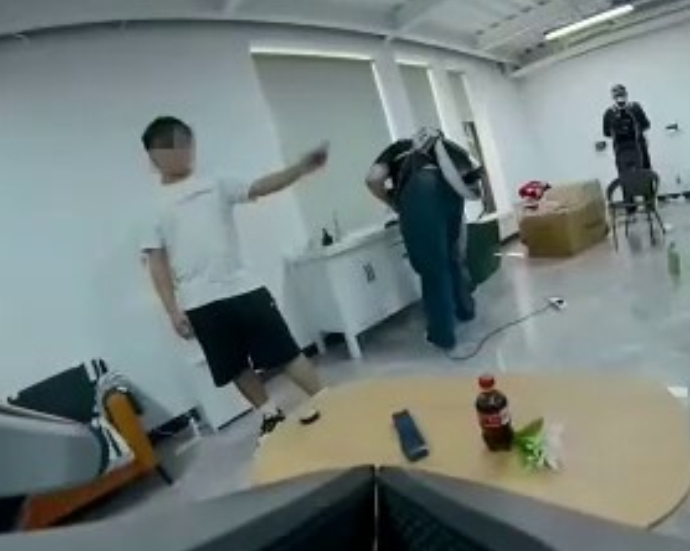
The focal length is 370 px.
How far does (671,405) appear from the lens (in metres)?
0.555

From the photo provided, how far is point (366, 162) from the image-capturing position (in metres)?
3.544

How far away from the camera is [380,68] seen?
3.721 metres

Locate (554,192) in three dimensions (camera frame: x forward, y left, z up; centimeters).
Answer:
(376.7, -232.1, 95.2)

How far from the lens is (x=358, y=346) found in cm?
260.7

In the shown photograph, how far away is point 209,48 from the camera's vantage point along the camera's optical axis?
2.586 metres

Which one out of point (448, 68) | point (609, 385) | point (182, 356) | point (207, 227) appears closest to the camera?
point (609, 385)

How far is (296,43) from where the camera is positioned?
313.5cm

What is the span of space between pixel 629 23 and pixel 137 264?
241.06 inches

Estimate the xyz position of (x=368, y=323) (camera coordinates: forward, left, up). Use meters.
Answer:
(2.694, -0.167, -0.351)

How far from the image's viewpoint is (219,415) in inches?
86.17

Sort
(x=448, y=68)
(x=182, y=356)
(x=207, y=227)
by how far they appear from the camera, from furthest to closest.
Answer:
(x=448, y=68)
(x=182, y=356)
(x=207, y=227)

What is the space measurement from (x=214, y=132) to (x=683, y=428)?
293.0 centimetres

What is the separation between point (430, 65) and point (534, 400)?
467.8 centimetres

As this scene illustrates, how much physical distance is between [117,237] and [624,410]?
2576mm

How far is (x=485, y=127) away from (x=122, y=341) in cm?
495.2

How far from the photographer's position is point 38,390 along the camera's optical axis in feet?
5.814

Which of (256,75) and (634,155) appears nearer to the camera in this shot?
(256,75)

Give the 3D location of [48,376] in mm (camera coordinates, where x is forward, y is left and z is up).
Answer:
(1879, 1743, -565)

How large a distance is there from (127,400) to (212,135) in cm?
186.8

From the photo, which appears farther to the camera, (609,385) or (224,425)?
(224,425)

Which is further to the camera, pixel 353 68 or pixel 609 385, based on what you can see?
pixel 353 68

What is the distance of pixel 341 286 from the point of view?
2.564 meters
